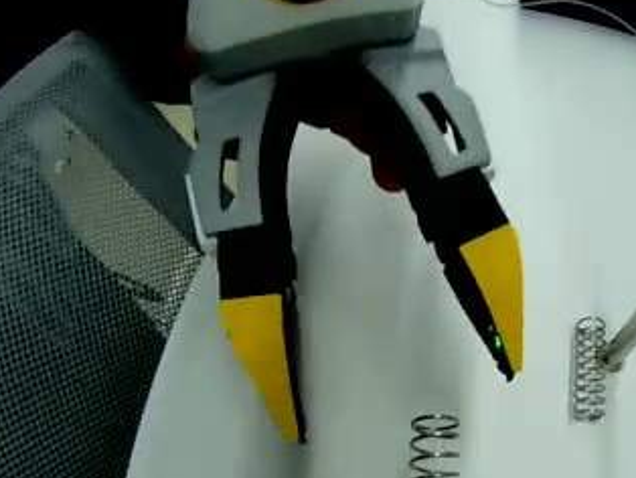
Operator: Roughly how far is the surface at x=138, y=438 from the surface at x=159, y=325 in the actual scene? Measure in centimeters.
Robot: 9
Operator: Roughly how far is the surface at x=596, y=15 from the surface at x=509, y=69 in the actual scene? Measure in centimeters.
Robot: 26
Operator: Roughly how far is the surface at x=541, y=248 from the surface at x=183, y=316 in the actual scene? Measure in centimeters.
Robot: 21
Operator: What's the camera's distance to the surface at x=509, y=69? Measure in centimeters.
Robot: 37
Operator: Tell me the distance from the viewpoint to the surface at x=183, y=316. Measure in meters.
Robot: 0.24
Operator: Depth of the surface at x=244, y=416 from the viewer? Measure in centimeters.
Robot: 19
